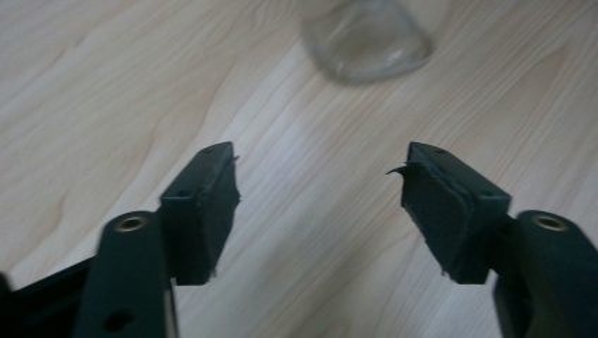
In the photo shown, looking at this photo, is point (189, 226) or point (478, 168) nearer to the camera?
point (189, 226)

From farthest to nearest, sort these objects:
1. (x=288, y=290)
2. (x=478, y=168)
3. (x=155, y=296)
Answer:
(x=478, y=168) → (x=288, y=290) → (x=155, y=296)

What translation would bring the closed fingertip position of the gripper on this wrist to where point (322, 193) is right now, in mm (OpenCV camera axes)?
(1, 9, 30)

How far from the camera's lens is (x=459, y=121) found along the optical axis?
0.157 m

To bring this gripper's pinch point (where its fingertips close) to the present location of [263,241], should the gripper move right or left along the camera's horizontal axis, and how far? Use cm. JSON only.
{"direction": "left", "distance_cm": 2.5}

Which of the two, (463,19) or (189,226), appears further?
(463,19)

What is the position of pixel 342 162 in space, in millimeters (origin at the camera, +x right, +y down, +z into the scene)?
(21, -3, 149)

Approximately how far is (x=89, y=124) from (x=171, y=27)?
0.083 meters

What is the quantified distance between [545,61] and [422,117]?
0.282 ft

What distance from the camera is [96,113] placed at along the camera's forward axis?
0.553 feet

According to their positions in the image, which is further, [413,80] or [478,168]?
[413,80]

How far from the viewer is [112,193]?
0.145 meters

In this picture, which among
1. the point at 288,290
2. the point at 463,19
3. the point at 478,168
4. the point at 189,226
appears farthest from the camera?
the point at 463,19

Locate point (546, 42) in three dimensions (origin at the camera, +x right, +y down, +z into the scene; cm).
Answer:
(14.7, -7.5, 18.1)

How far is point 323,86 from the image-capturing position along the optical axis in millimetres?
172

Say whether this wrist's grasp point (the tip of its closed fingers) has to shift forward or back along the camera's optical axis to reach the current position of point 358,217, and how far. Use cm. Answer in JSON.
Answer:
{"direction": "forward", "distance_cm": 2.4}

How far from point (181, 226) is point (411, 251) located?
9.5 cm

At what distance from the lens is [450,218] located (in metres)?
0.077

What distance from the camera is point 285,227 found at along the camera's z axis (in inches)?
5.30

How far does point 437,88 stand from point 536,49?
0.069 metres

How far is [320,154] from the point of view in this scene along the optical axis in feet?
0.497

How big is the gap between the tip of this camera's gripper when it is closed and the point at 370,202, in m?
0.038

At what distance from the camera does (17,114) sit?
0.170 m

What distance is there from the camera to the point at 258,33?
19.5 cm

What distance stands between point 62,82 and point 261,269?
0.165 meters

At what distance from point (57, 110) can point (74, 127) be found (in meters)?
0.019

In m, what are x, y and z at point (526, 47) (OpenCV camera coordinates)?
(0.135, -0.073, 0.181)
